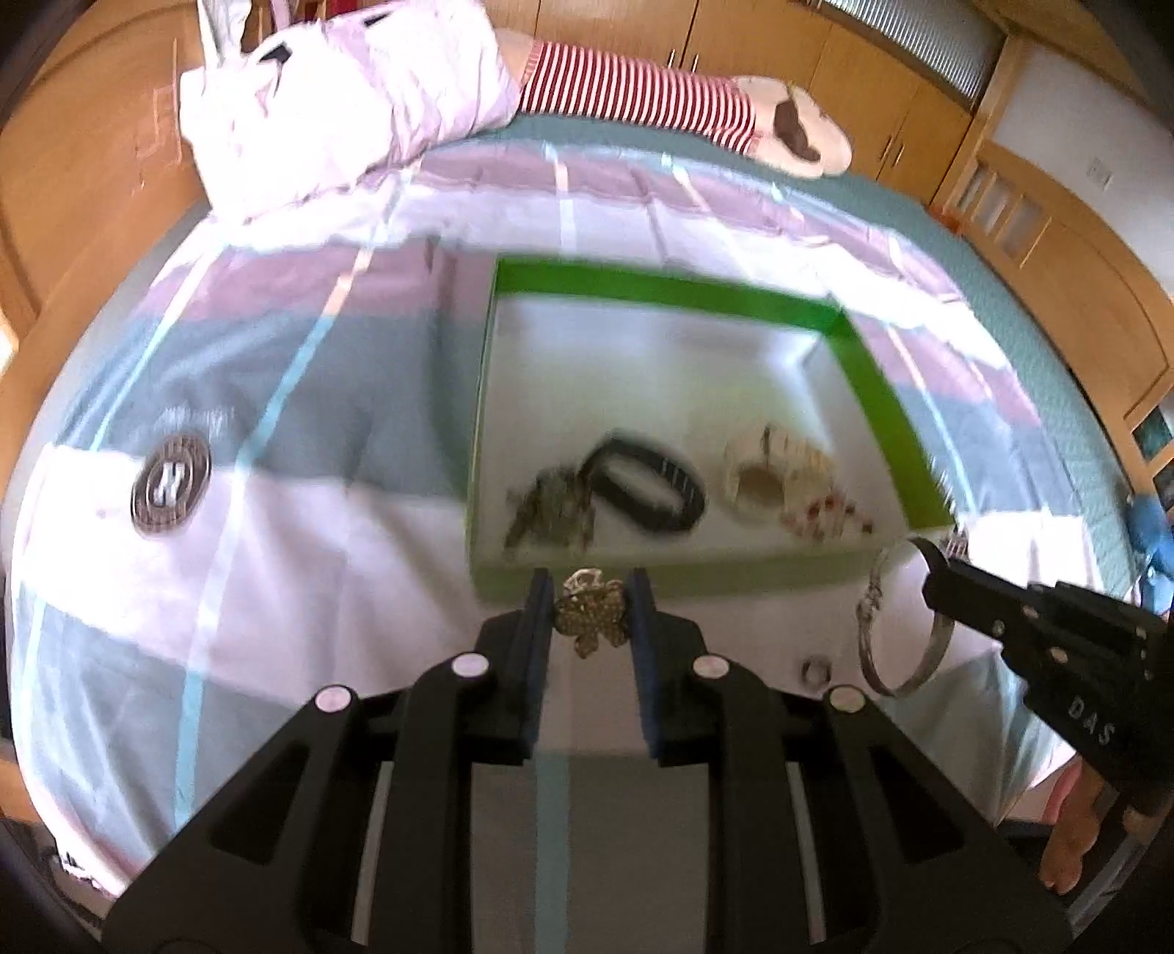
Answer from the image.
the green-rimmed white box z-depth ... 13.5 inches
dist the black watch at (654, 518) to the green-rimmed white box at (682, 362) ... 5.7 inches
the black watch width, estimated ... 2.6 inches
the black watch observed depth ... 10.1 inches
